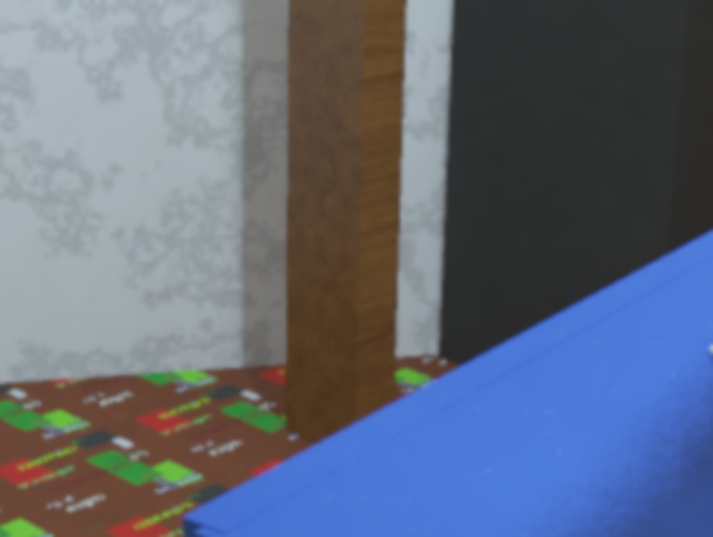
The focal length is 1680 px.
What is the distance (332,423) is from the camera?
262.7 cm

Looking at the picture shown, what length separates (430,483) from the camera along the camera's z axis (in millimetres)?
426

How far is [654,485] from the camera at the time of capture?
0.426 m

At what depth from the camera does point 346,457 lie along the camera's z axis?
439mm

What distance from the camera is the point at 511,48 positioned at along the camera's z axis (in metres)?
2.752

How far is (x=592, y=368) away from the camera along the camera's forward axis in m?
0.502
